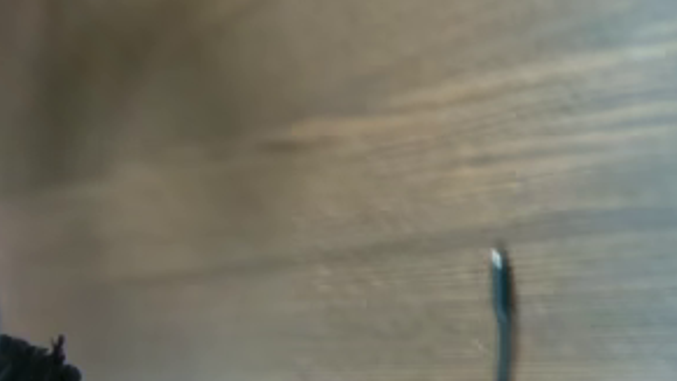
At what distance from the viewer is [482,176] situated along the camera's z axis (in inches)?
14.50

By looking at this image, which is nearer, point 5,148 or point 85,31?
point 85,31

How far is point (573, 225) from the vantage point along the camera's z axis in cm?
34.6

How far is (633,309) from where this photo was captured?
33.9cm

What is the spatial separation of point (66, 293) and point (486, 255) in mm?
351

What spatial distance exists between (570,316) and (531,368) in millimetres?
37

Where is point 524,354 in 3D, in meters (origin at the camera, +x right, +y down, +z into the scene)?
(0.093, 0.081, 0.379)

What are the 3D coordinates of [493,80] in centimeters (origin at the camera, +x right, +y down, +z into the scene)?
(7.4, -5.2, 35.2)

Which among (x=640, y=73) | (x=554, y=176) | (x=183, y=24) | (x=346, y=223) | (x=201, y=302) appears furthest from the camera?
(x=201, y=302)

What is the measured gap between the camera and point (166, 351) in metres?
0.543

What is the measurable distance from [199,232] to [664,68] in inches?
11.97

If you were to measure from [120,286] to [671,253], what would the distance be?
14.88 inches

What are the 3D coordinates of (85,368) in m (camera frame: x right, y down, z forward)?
(-0.183, 0.129, 0.604)

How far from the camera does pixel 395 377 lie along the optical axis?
0.432 m

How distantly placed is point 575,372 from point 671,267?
74mm

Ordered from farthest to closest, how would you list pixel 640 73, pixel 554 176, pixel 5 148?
pixel 5 148 → pixel 554 176 → pixel 640 73

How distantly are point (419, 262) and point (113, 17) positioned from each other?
25.6 centimetres

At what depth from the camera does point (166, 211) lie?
0.509m

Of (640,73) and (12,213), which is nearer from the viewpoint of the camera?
(640,73)

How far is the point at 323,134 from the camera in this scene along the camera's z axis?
0.419 metres

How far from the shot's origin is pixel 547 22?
1.078 ft

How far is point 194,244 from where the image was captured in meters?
0.501
